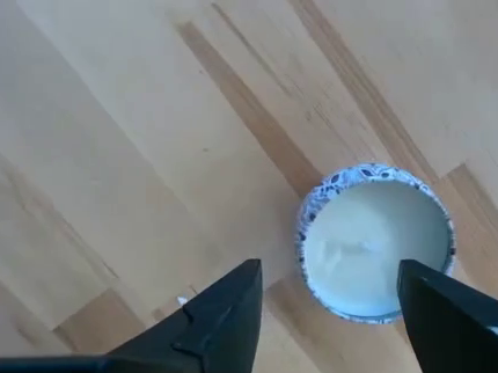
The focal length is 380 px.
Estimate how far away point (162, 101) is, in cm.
15.7
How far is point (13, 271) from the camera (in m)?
0.170
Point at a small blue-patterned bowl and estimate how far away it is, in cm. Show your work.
Position in the image: (373, 240)
Opposite edges: (310, 290), (430, 189)
Span in pixels = √((430 − 310)² + (290 − 189)²) = 157 px
True span ≈ 5.8 cm
Depth = focal length × true span ÷ span in pixels = 380 × 5.8 ÷ 157 = 14.0 cm
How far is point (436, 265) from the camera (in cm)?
14.4
